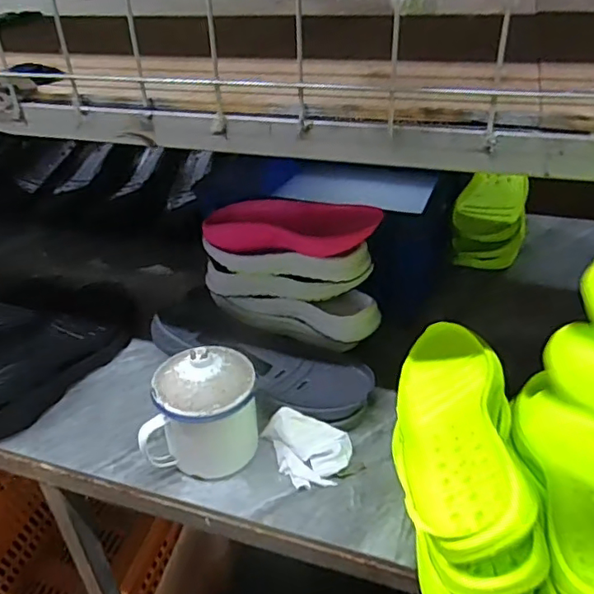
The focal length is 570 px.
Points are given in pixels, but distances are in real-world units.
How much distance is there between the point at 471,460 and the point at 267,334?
345mm

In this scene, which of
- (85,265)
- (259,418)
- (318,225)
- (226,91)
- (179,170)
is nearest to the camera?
(226,91)

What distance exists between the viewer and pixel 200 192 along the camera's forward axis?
2.810 ft

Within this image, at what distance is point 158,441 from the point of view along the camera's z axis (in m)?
0.605

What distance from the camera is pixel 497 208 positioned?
0.960 metres

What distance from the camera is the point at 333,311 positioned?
718 mm

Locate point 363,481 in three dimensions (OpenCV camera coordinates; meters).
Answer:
(0.069, 0.192, 0.588)

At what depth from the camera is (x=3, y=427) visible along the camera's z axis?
0.655 m

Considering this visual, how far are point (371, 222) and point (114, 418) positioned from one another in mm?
396

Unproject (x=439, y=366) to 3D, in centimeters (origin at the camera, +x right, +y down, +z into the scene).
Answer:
(15.1, 7.4, 60.4)

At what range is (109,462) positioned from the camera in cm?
62.3

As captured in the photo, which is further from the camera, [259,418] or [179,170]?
[179,170]

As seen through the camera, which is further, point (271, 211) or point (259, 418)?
point (271, 211)

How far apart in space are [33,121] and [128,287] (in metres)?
0.418

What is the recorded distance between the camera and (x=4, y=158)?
1266 mm

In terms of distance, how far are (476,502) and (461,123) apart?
0.938ft

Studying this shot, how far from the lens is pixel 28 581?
1.330 meters

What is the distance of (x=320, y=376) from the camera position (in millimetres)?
681

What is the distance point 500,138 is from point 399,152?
0.070 metres

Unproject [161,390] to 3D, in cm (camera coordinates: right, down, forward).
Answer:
(-13.5, 9.3, 56.1)

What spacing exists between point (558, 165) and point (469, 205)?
23.28 inches

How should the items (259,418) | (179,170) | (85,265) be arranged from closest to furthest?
(259,418) < (85,265) < (179,170)

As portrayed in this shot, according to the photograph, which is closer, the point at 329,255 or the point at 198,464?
the point at 198,464
